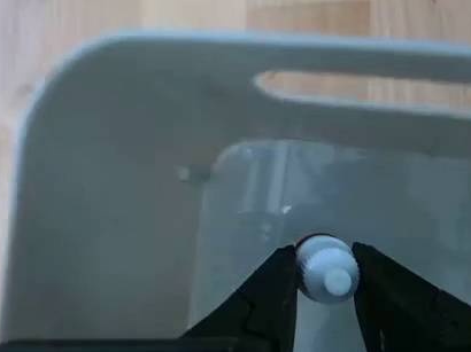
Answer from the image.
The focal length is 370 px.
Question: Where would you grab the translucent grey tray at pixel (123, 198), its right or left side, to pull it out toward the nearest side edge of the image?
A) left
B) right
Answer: A

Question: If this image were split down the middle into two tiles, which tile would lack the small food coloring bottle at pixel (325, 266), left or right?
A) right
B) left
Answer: B

